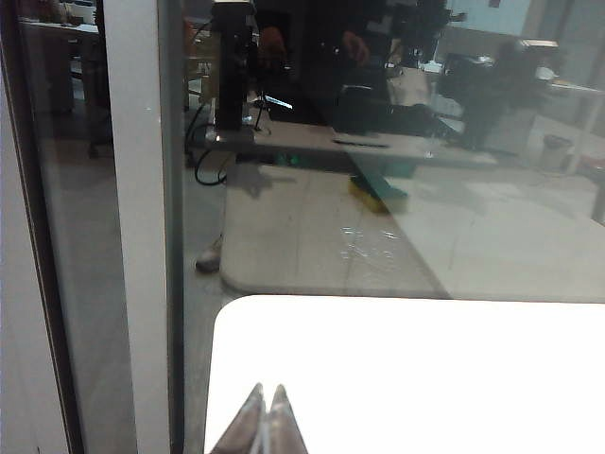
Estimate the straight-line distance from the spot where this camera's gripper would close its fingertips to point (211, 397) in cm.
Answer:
26.9

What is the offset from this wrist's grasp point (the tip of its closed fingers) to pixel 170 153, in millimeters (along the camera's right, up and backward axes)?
(-107, 100, -262)

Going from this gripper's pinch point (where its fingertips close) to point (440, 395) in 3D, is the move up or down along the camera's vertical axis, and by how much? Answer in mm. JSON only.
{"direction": "down", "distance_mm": 107}

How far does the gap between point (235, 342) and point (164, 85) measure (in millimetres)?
230

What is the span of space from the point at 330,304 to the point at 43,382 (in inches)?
12.23

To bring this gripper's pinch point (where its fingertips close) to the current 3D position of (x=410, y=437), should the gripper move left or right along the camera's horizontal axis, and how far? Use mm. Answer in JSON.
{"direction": "right", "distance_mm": 86}

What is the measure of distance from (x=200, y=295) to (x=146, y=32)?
0.27 meters

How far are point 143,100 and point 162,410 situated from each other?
31.4 centimetres

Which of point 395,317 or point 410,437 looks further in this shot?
point 395,317

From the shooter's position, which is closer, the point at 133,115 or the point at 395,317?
the point at 133,115

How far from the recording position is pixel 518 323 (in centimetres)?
48.7

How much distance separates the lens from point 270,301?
18.26 inches

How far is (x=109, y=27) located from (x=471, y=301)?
1.505 feet

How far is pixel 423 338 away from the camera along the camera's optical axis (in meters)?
0.44

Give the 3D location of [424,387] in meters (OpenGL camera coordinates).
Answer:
(0.101, -0.140, -0.379)

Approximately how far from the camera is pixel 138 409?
17.47 inches

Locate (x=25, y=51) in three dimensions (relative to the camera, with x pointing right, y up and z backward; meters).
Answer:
(-0.213, 0.131, -0.319)

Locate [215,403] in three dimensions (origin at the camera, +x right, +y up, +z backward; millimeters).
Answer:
(-74, -135, -333)

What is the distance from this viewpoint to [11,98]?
0.32 m

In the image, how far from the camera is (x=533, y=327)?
485 millimetres

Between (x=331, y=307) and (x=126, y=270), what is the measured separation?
211 mm

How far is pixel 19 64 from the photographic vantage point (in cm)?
32.0

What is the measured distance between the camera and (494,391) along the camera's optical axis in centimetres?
38.7

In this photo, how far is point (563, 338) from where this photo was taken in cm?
47.4
